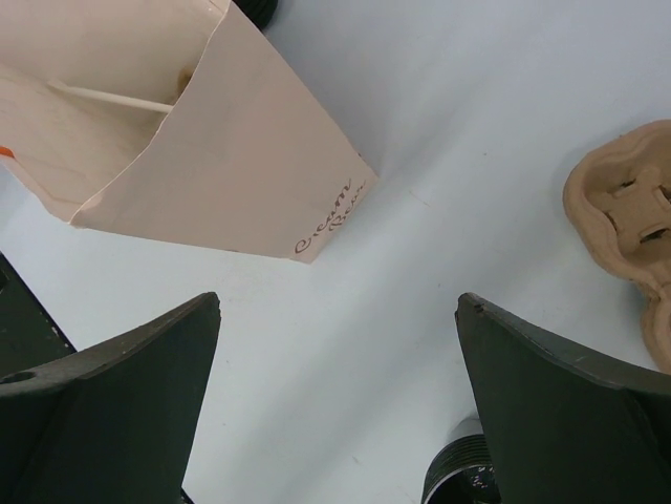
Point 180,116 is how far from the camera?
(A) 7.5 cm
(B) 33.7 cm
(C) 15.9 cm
C
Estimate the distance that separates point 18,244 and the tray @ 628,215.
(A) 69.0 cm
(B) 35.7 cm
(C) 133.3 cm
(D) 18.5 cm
A
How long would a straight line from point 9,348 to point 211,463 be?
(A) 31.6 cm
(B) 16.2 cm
A
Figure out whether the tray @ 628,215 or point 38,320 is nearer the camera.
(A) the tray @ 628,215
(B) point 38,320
A
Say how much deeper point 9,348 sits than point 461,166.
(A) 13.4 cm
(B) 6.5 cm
A
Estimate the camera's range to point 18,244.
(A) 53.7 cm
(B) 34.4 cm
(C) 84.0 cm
A
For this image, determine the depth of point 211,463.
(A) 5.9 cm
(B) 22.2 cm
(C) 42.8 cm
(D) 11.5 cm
C
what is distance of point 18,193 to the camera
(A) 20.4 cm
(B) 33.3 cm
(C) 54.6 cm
C
